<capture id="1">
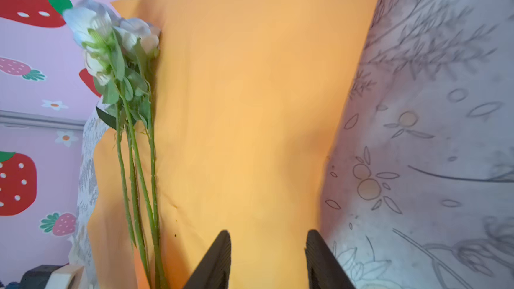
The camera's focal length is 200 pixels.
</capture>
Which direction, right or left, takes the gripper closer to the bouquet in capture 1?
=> left
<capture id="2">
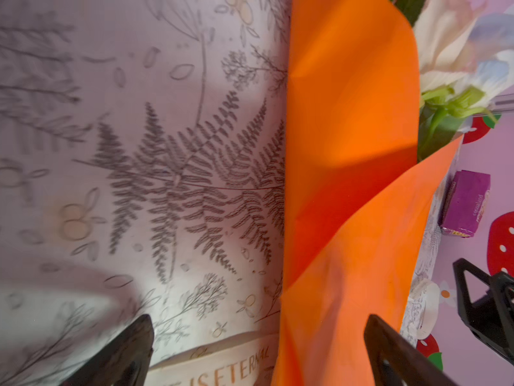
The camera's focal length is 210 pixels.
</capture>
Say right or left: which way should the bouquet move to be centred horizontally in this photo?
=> left
